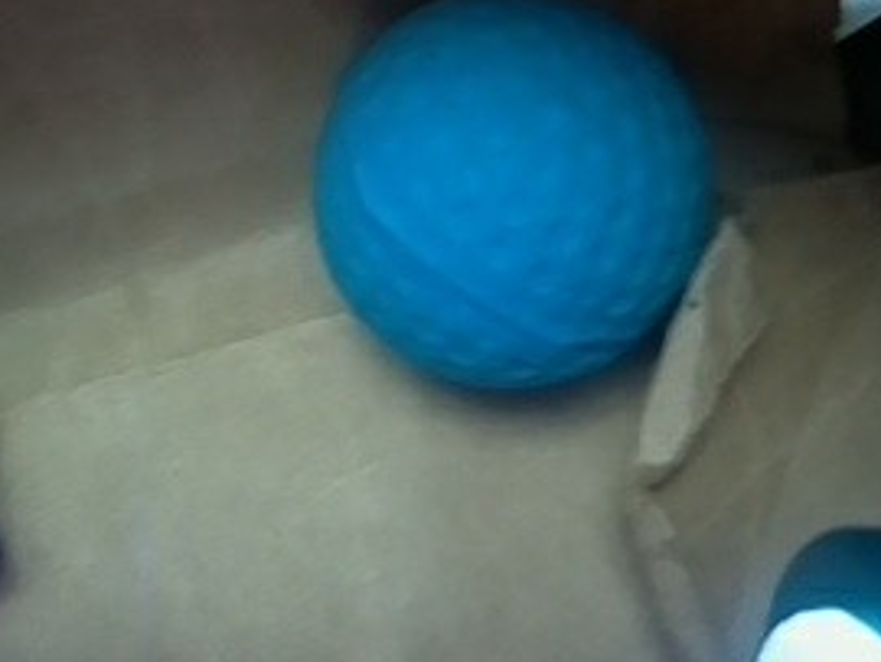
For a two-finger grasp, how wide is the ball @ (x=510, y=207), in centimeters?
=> The width across the ball @ (x=510, y=207) works out to 3.7 cm.
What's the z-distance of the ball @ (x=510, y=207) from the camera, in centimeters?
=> The distance from the camera to the ball @ (x=510, y=207) is 9.3 cm.
